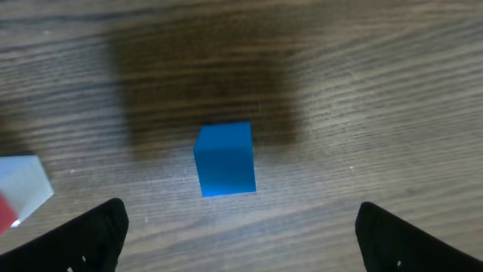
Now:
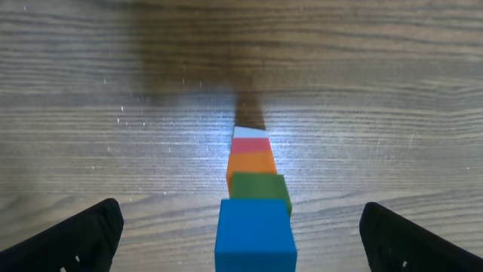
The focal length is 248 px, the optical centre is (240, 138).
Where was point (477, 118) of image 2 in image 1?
[340, 94]
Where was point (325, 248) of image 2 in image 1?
out of view
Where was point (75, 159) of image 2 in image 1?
out of view
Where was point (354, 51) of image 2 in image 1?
[105, 18]
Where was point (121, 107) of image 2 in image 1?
out of view
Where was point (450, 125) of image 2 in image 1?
[303, 110]
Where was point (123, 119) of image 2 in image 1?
out of view
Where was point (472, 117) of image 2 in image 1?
[333, 94]
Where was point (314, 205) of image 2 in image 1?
[156, 242]
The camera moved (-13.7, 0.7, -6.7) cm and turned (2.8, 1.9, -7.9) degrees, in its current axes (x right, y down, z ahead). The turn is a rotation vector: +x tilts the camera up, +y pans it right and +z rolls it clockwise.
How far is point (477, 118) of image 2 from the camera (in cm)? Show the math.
Same point in image 1: (340, 94)
Lens distortion: small
Without the rotation = (340, 94) rotated by (-2.8, -1.9, 7.9) degrees = (334, 120)
Disparity in x = 334 - 477 = -143 px
Pixels from centre = 334 - 240 = 94 px
Depth = (focal length * move right - pixels from centre * move ahead) / disparity = (248 * (-13.7) - 94 * (-6.7)) / (-143) = (-3397.6 - (-629.8)) / (-143) = -2767.8 / (-143) = 19.4 cm
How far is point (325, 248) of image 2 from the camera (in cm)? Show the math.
Same point in image 1: out of view, so can't triangulate
Depth ≈ 24.2 cm
